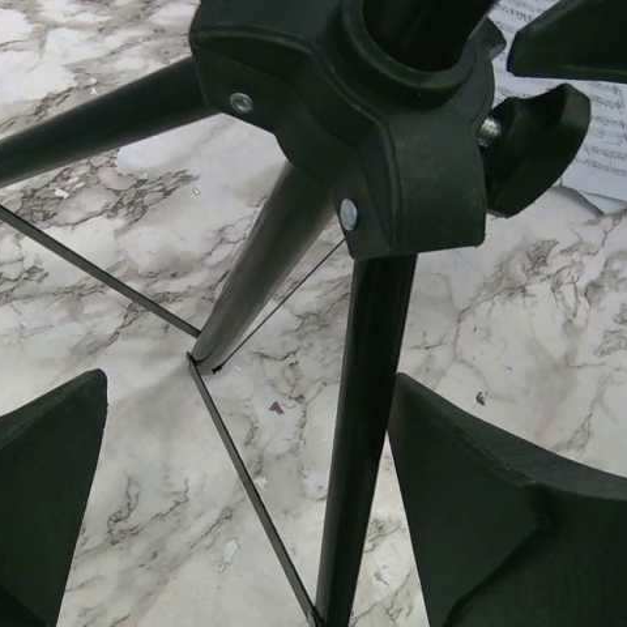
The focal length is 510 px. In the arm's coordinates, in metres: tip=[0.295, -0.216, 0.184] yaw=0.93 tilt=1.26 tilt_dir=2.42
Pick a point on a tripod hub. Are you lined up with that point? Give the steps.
Tripod hub: at (369, 118)
Spot straight below the gripper: (182, 454)
Gap right in the picture ≈ 0.003 m
Gap up in the picture ≈ 0.027 m
Picture right, in the arm's axes = (cos(yaw), sin(yaw)) = (cos(0.93), sin(0.93)) = (0.598, 0.802)
Picture up, in the arm's axes = (-sin(yaw), cos(yaw)) = (-0.802, 0.598)
Move = gap right * picture right + gap up * picture up = 0.003 * (0.598, 0.802) + 0.027 * (-0.802, 0.598) = (-0.020, 0.019) m
Target = tip + move = (0.295, -0.216) + (-0.020, 0.019) = (0.275, -0.197) m
Distance to move = sqrt((-0.020)^2 + 0.019^2) = 0.028 m
Lined up (within 0.02 m)? 0.028 >= 0.02, so no
